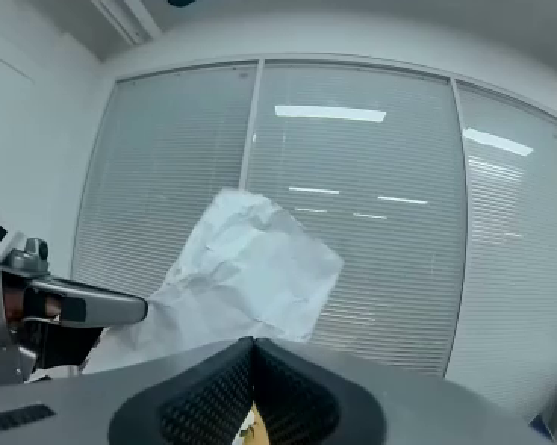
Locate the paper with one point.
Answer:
[250,264]

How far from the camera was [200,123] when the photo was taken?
4.091 feet

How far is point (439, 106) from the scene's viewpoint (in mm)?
1103

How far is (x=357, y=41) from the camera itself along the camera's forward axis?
121.1 centimetres

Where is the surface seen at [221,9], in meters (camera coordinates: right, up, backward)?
(-0.412, 1.731, -1.405)

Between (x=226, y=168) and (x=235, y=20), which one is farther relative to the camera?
(x=235, y=20)

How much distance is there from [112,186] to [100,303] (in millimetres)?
1502

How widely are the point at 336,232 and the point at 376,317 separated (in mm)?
433

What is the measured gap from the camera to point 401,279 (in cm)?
99.8

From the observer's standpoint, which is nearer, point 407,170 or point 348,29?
point 407,170

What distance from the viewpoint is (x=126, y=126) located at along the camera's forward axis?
4.359 ft

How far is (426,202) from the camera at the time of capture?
3.406 ft

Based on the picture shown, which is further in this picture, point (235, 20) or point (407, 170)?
point (235, 20)

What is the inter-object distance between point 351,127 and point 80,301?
1.267 m

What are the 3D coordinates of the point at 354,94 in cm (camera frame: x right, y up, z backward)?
(43.9, 70.9, -116.3)

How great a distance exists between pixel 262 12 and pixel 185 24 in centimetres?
65.6

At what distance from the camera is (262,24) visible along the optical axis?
1.319 metres

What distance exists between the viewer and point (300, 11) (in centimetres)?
130.9
